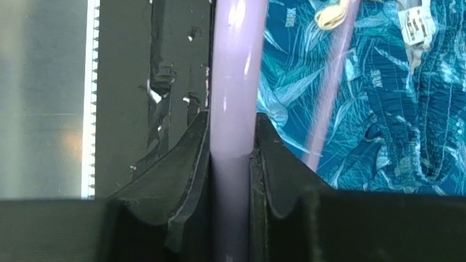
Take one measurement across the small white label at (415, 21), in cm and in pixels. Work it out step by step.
Physical span ~ 3.5 cm
Opposite edges: (411, 8), (422, 42)
Span in pixels = sqrt((422 - 411)**2 + (42 - 8)**2) = 36 px
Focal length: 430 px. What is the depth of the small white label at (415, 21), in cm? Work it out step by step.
Depth = focal length * physical span / span in pixels = 430 * 3.5 / 36 = 41.8 cm
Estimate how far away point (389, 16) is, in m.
0.38
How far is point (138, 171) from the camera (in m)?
0.44
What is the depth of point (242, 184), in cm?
10.6
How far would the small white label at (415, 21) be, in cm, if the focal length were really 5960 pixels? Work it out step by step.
Depth = focal length * physical span / span in pixels = 5960 * 3.5 / 36 = 579.4 cm
